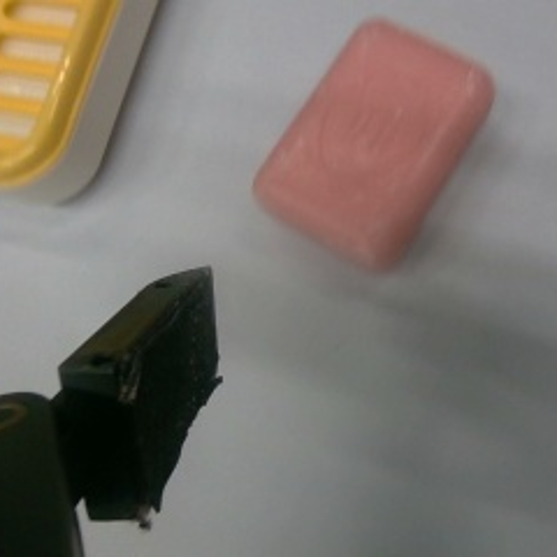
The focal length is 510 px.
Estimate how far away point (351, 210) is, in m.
0.154
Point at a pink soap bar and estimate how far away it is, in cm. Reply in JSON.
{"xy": [363, 158], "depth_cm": 15.8}
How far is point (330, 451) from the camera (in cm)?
16.8
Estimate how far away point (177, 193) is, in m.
0.194
